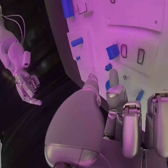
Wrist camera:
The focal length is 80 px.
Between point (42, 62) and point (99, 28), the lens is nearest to point (99, 28).
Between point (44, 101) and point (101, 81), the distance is 1064 millimetres.
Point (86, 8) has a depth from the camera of 160 millimetres.
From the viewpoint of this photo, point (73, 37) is 284 millimetres away.
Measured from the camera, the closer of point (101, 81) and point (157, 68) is point (157, 68).
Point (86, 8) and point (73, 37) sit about 131 millimetres from each other.
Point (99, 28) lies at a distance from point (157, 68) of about 153 millimetres.
